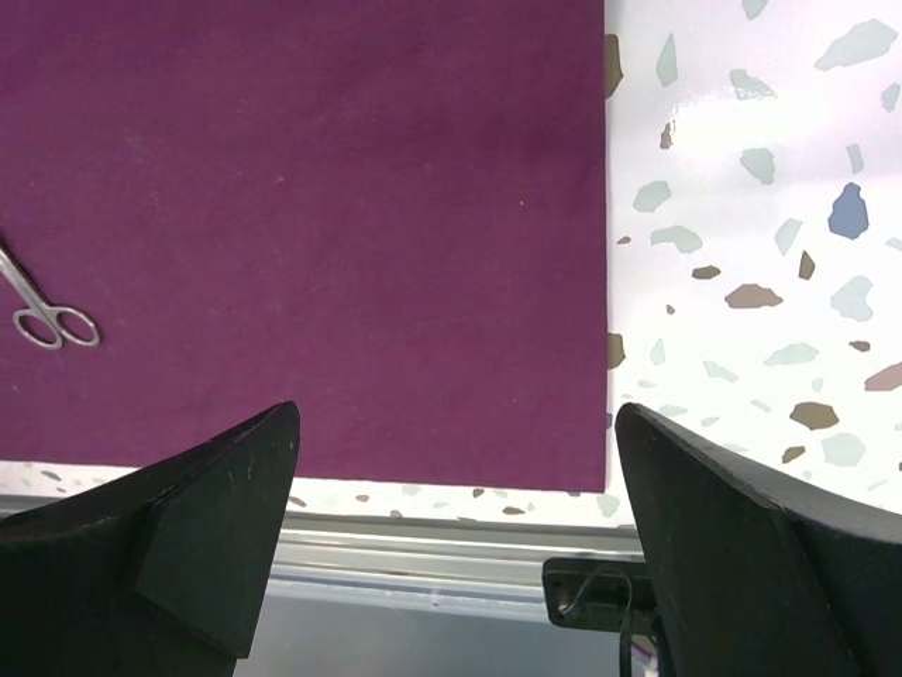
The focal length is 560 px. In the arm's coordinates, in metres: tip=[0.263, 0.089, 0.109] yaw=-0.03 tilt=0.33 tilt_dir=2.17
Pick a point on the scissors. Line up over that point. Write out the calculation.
Scissors: pixel (51, 316)
Where the gripper would land: (506, 252)
Error right in the image ~ -0.250 m
Error up in the image ~ -0.061 m
Image right, in the arm's axes = (cos(yaw), sin(yaw)) = (cos(-0.03), sin(-0.03)) = (1.000, -0.030)
Image up, in the arm's axes = (-sin(yaw), cos(yaw)) = (0.030, 1.000)
Move = error right * image right + error up * image up = -0.250 * (1.000, -0.030) + (-0.061) * (0.030, 1.000) = (-0.252, -0.053) m
Goal = tip + move = (0.263, 0.089) + (-0.252, -0.053) = (0.011, 0.036) m
Distance to move = sqrt((-0.252)**2 + (-0.053)**2) = 0.258 m
Lined up before the move (within 0.02 m)? 0.258 >= 0.02, so no
